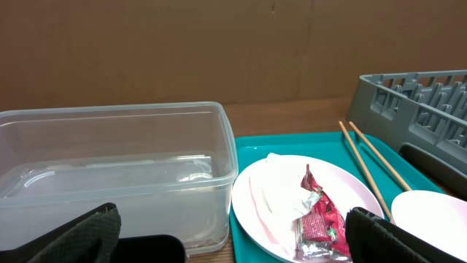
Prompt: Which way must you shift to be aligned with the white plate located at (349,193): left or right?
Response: Right.

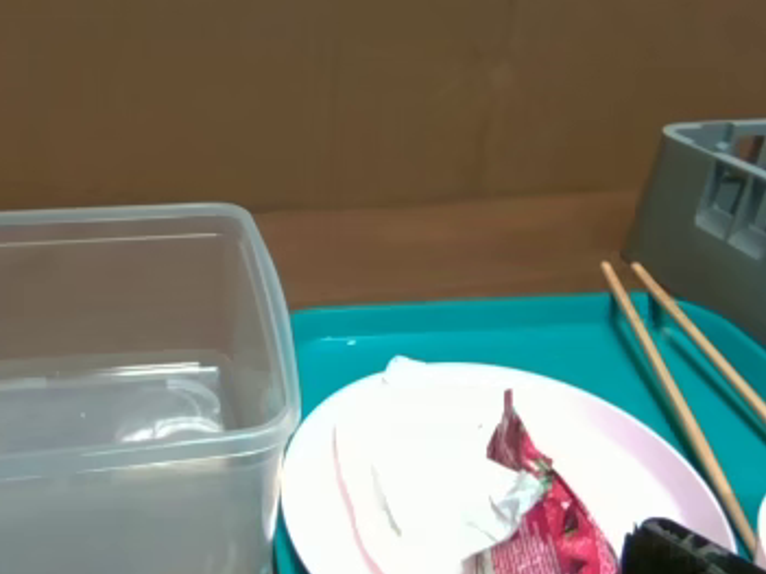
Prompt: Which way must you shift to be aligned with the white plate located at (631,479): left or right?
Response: Right.

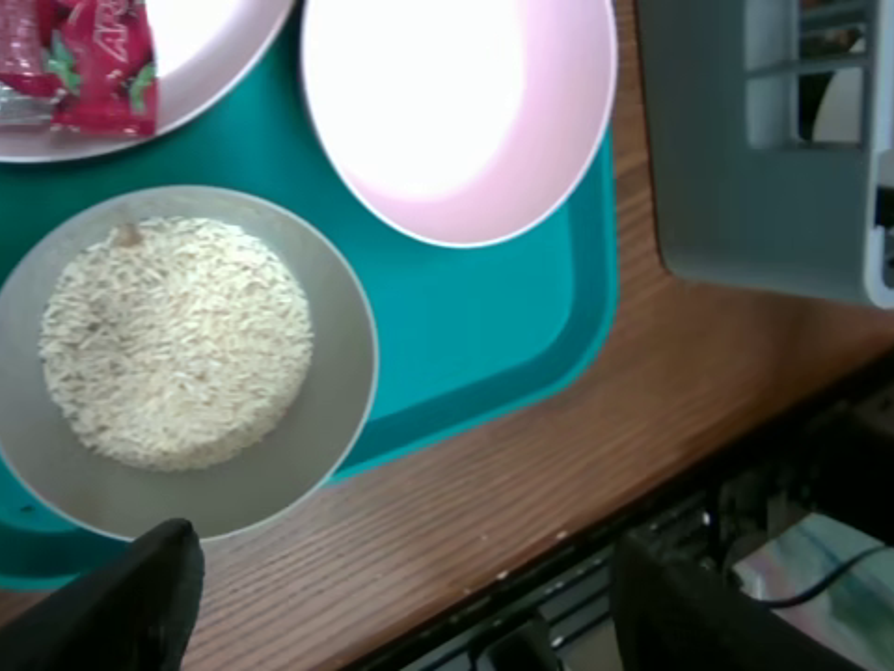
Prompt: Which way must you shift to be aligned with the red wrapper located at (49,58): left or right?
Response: Left.

